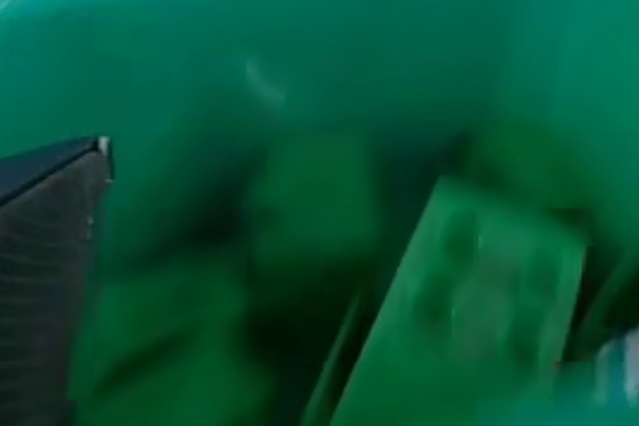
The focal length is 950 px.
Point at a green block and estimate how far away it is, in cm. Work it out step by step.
Position in the image: (472, 326)
Endpoints: (378, 317), (531, 386)
Apparent size = √((531 − 378)² + (386 − 317)²) = 168 px
True size ≈ 3.0 cm
Distance from the camera = focal length × true size ÷ apparent size = 950 × 3.0 ÷ 168 = 17.0 cm
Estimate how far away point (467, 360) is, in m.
0.170
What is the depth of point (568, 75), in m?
0.229
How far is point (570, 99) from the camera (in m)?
0.229
